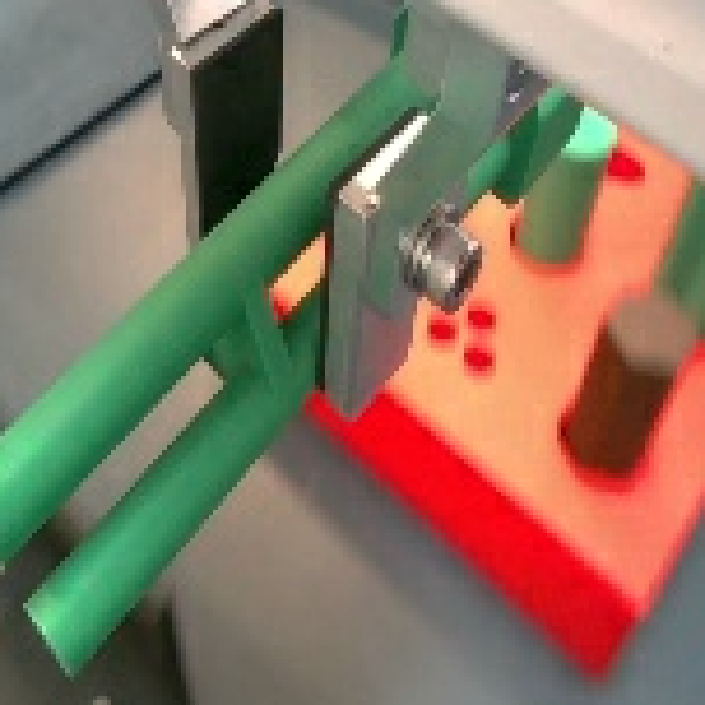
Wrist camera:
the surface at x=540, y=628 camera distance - 0.32 meters
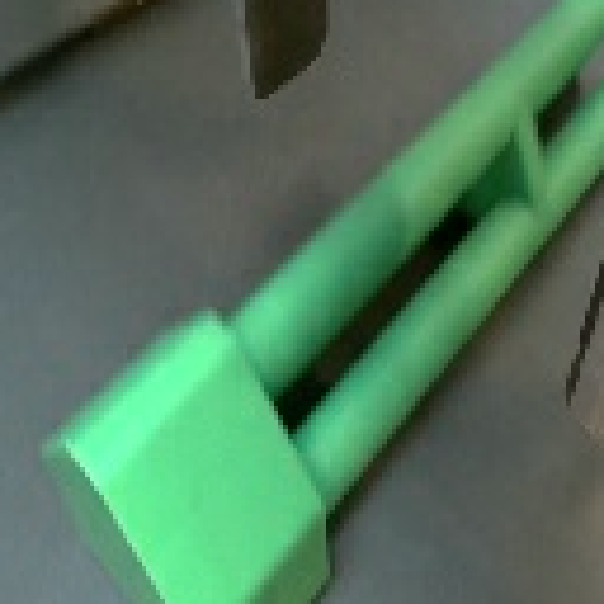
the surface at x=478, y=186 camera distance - 0.16 meters
